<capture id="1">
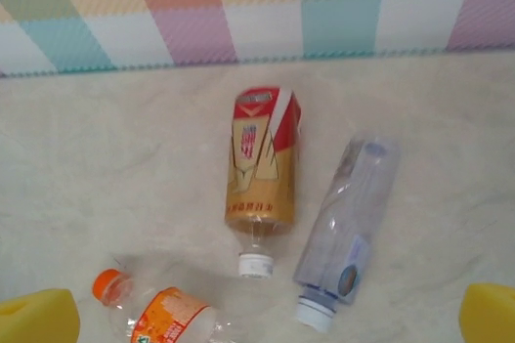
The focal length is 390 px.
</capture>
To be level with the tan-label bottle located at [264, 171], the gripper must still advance 23.7 centimeters.
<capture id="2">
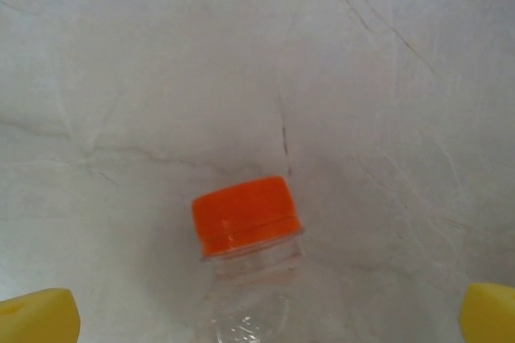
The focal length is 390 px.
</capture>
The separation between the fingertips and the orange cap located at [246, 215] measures 2.4 centimeters.
